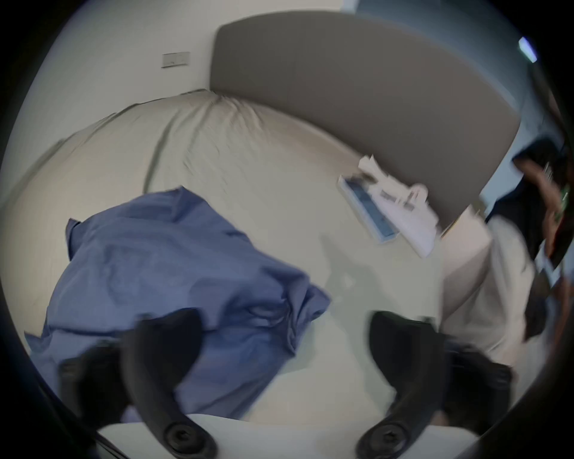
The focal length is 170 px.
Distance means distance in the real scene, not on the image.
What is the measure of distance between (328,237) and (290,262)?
0.08 m

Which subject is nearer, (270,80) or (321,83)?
(321,83)

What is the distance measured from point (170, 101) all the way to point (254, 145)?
682 mm

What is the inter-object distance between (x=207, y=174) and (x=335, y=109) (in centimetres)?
47.6

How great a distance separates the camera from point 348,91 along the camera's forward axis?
0.40 m

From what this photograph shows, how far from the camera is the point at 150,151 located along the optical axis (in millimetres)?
266

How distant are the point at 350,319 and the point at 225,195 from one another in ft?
0.80

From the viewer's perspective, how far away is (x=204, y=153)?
0.30 m

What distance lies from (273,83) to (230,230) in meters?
0.72

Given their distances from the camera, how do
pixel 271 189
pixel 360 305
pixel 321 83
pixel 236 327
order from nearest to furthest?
1. pixel 236 327
2. pixel 360 305
3. pixel 271 189
4. pixel 321 83

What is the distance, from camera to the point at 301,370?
13.5 centimetres

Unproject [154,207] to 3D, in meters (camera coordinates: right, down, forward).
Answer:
(-0.180, -0.031, 0.184)

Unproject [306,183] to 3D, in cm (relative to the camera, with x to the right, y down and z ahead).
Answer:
(3.7, -9.0, 31.7)

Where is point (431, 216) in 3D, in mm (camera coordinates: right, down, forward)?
(419, -40, 377)

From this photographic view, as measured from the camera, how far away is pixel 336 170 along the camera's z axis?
0.39 m

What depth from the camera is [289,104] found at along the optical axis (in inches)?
22.24

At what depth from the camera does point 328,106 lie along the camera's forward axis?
473 mm

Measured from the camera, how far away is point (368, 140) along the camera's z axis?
45.2cm

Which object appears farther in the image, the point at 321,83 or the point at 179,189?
the point at 321,83

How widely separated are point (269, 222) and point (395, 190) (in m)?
0.38

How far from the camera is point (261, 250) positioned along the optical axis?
0.21 meters

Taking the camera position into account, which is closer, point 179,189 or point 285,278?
point 285,278

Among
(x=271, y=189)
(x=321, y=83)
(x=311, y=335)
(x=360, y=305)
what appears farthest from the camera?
(x=321, y=83)
